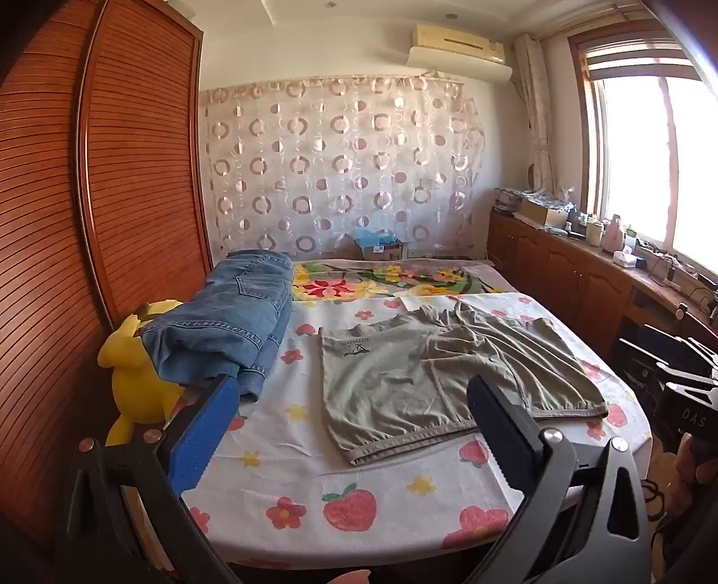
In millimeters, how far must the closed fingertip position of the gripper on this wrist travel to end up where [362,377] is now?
242

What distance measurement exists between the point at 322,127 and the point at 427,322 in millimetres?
1894

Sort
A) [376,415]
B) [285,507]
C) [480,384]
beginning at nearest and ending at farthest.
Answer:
[480,384]
[285,507]
[376,415]

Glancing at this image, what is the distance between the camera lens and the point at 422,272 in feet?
4.707

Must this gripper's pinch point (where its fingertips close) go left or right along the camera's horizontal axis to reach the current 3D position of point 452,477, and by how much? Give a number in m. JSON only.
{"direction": "right", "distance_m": 0.099}

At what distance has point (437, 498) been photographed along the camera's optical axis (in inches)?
7.95

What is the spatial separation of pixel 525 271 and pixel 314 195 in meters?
1.669

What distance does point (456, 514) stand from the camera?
0.183m

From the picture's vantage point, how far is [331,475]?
0.761 ft

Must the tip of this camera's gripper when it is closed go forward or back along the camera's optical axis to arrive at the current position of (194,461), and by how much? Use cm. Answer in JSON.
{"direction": "back", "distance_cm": 6.4}

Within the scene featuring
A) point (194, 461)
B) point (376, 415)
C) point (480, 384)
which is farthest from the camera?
point (376, 415)

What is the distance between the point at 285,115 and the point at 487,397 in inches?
88.08

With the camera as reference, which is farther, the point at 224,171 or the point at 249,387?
the point at 224,171

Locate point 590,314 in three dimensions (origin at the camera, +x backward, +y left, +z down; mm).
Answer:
(-1105, -1312, 63)

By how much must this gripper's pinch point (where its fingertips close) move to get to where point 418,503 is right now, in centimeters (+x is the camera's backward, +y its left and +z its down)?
(-6.9, -6.0, 14.8)

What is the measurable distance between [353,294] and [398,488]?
3.414 ft

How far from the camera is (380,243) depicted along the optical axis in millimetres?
2048

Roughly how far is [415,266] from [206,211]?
5.651 feet

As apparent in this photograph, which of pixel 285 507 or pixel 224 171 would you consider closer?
pixel 285 507

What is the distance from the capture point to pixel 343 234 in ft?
7.022

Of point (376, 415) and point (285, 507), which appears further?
point (376, 415)

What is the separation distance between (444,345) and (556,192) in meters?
2.081

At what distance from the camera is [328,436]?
0.912 ft

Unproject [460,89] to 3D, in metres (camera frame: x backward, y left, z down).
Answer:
(-1.618, -0.874, -1.721)

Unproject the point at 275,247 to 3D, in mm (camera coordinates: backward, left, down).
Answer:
(-2161, 621, -448)

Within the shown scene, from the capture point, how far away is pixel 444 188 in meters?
1.998

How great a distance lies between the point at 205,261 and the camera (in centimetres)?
122.4
